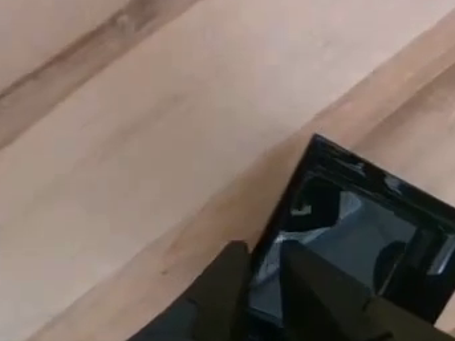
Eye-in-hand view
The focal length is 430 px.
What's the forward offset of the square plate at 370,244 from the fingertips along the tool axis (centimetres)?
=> About 0.5 centimetres
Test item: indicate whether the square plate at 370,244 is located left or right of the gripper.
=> Right
